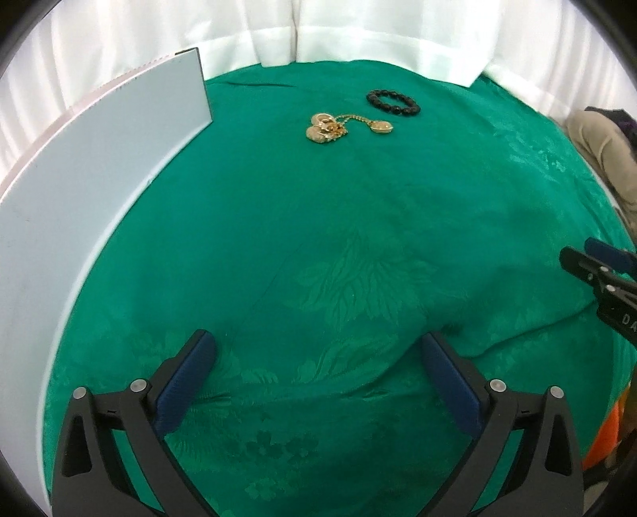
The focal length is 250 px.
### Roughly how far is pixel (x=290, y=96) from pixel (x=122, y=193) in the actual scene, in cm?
Around 23.9 centimeters.

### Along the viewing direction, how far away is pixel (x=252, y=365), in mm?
100 millimeters.

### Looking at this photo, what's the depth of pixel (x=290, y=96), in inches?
Around 10.6 inches.

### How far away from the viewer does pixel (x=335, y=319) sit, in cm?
The camera is 11.3 centimeters from pixel (x=335, y=319).

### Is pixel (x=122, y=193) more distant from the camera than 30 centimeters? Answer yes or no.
no

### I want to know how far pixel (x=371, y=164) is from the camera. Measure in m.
About 0.179 meters from the camera.

